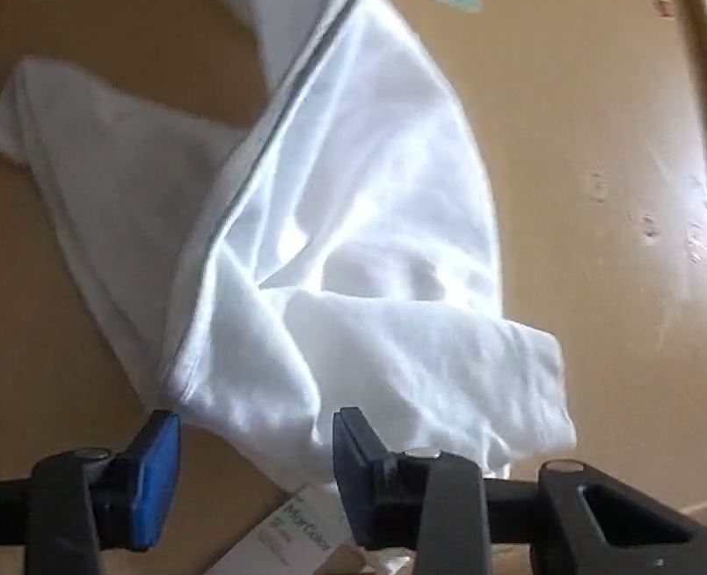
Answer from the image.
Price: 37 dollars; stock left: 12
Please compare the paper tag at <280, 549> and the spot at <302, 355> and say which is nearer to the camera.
The spot at <302, 355>
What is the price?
37 dollars
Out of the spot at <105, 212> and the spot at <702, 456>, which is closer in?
The spot at <105, 212>
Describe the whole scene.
A rumpled piece of white clothing is spread over a brown surface, with bright light falling on part of the fabric. A pale printed tag sticks out from under it near the bottom. Dark gripper parts, one with a blue face, reach in along the lower edge.
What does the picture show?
A crumpled white garment with a printed tag lies on a brown surface in front of a dark gripper.
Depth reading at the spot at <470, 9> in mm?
258 millimeters
